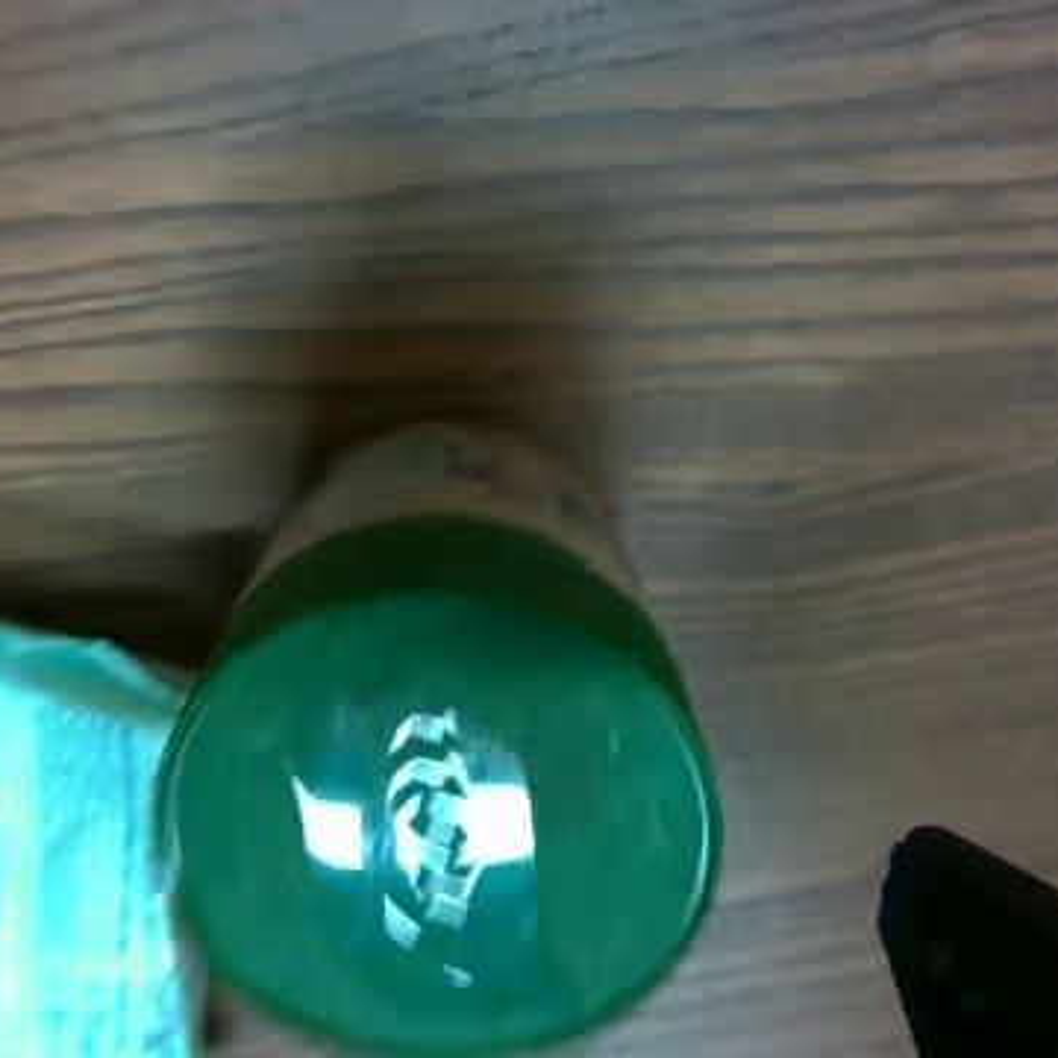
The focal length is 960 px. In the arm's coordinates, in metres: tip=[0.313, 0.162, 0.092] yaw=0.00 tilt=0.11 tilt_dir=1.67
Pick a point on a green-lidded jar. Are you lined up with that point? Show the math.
Green-lidded jar: at (439, 809)
Spot straight below the gripper: (435, 799)
Offset right in the image ~ 0.000 m
Offset up in the image ~ -0.001 m
Image right, in the arm's axes = (cos(yaw), sin(yaw)) = (cos(0.00), sin(0.00)) = (1.000, 0.000)
Image up, in the arm's axes = (-sin(yaw), cos(yaw)) = (0.000, 1.000)
Move = offset right * image right + offset up * image up = 0.000 * (1.000, 0.000) + (-0.001) * (0.000, 1.000) = (0.000, -0.001) m
New position = tip + move = (0.313, 0.162) + (0.000, -0.001) = (0.313, 0.161) m
Length of the move = sqrt(0.000**2 + (-0.001)**2) = 0.001 m
Lined up (within 0.02 m)? 0.001 < 0.02, so yes
